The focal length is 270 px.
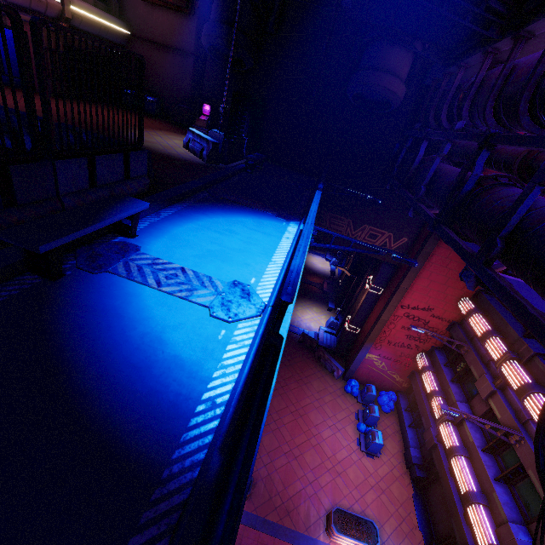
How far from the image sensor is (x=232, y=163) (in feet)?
41.2

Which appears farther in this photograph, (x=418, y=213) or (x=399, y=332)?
(x=399, y=332)

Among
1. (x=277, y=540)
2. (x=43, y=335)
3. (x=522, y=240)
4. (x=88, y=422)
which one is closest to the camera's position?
(x=88, y=422)

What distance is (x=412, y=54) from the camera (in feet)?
38.6

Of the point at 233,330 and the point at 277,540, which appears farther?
the point at 277,540

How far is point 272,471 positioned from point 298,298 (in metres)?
16.1

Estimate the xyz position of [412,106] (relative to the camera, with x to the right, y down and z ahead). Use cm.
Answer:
(732, -865, 1423)

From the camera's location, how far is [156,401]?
2.75 m

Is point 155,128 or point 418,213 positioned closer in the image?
point 418,213

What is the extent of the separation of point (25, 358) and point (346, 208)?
1645cm

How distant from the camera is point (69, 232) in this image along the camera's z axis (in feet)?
12.0

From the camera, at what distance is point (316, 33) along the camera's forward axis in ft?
45.3

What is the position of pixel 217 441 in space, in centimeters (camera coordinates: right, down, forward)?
(-49, 152, 245)

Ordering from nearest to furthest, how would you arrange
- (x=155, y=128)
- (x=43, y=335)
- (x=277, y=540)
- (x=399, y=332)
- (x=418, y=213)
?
(x=43, y=335) → (x=418, y=213) → (x=277, y=540) → (x=155, y=128) → (x=399, y=332)

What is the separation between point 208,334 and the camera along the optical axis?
367 cm

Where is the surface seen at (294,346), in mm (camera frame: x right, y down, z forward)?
(1764, 5985, 22141)

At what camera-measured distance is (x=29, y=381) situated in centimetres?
259

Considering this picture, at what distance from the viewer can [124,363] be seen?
3.00 metres

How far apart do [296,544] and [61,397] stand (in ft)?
47.9

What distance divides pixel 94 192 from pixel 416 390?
20358 millimetres

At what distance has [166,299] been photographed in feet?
13.2

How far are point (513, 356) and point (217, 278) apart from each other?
43.8 ft

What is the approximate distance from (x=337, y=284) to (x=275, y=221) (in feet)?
81.9
